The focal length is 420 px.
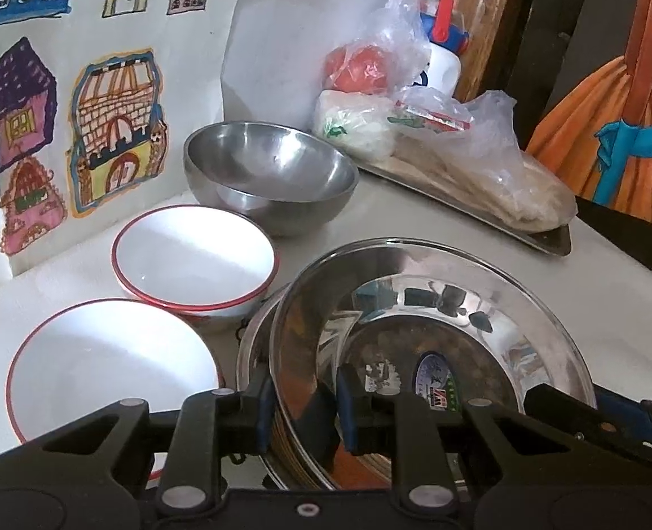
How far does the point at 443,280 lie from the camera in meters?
0.22

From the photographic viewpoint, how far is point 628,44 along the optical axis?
2.105 ft

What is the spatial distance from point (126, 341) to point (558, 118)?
89.8 centimetres

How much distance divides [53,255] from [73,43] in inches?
5.40

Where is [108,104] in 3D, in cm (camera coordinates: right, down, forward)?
(-13.8, -10.4, 23.0)

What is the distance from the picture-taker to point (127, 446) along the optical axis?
7.0cm

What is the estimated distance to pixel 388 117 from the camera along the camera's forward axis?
39.7 cm

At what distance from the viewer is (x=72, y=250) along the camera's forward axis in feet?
0.81

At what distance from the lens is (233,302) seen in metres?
0.20

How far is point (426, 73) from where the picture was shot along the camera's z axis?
1.500 feet

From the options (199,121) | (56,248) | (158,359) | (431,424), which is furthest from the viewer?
(199,121)

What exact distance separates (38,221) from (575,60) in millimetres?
915

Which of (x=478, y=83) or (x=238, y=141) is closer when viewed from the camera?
(x=238, y=141)

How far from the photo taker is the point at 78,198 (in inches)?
9.42

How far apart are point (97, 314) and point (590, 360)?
1.111ft

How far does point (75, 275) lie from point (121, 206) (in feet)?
0.22

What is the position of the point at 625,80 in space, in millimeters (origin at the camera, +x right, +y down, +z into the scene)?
(670, -412, 695)

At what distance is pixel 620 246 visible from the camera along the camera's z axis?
3.280 feet

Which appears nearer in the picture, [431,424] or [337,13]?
[431,424]

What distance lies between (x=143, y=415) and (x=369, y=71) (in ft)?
1.41

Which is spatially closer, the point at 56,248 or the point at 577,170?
the point at 56,248

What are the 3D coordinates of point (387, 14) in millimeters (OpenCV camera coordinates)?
(73, -289, 422)

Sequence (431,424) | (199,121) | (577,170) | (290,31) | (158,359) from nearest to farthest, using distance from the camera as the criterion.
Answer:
(431,424)
(158,359)
(199,121)
(290,31)
(577,170)
